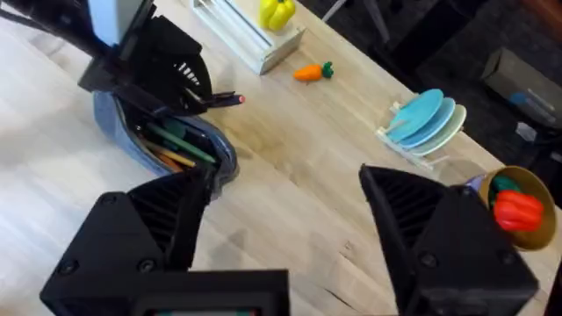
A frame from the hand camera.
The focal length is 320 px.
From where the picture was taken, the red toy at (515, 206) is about 460 millimeters away.
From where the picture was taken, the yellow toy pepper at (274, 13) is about 519 millimeters away.
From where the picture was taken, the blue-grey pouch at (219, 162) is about 497 millimeters away.
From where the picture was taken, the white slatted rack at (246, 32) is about 574 millimeters away.
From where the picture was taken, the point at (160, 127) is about 484 millimeters away.
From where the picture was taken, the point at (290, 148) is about 560 millimeters away.
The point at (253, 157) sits 541 millimeters from the camera.
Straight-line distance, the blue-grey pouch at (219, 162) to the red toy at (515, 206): 436 millimeters.
